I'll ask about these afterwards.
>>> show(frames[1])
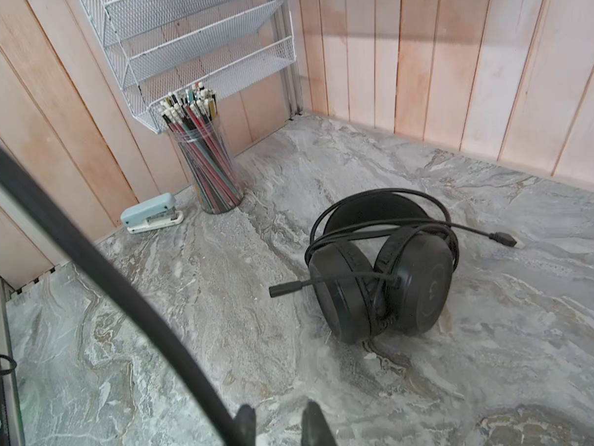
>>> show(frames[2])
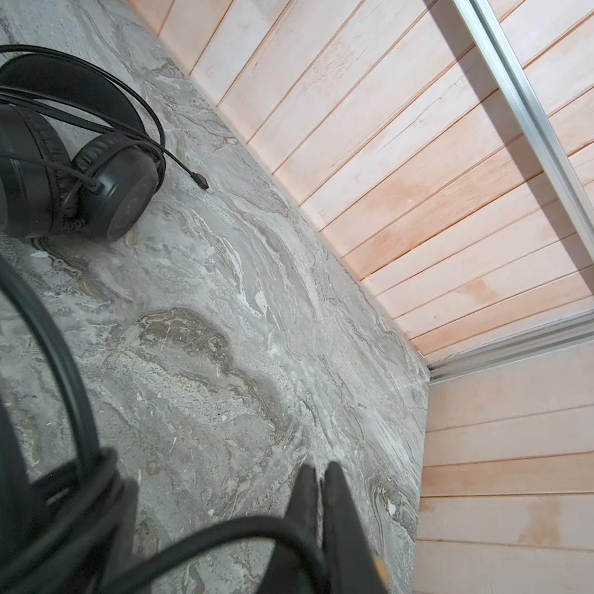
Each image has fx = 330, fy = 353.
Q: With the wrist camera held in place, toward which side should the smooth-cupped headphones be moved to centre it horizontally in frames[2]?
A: right
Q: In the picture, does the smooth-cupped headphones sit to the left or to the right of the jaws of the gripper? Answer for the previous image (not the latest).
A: right
